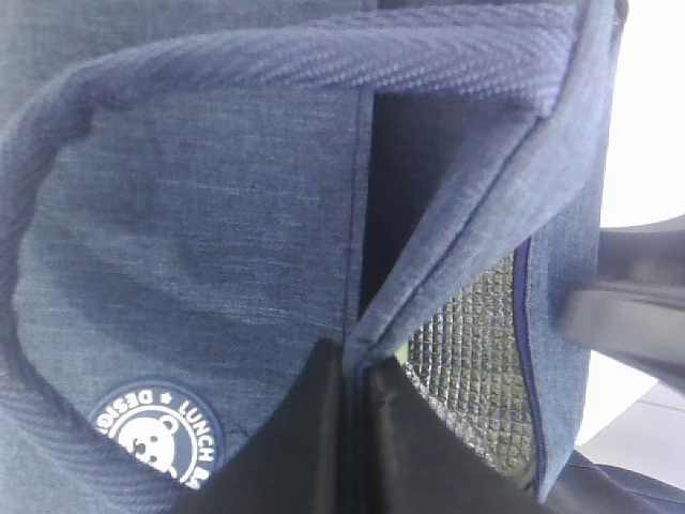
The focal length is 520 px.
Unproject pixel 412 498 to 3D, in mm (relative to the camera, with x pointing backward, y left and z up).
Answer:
(-64, -9, -31)

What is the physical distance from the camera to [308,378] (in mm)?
100

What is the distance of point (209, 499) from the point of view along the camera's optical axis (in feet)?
0.210

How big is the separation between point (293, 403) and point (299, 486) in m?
0.024

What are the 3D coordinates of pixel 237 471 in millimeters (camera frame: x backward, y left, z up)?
(-71, 14, -31)

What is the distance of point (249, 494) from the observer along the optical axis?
65 mm

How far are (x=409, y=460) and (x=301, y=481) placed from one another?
0.051 ft

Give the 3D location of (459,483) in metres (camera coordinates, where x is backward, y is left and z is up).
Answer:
(-0.068, -0.015, -0.031)

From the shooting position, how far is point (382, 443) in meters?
0.080

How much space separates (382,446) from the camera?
0.079 meters

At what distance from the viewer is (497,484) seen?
0.068 meters

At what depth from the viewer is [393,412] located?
0.288 feet

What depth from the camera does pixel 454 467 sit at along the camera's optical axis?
2.85 inches

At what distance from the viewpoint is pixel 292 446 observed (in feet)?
0.256
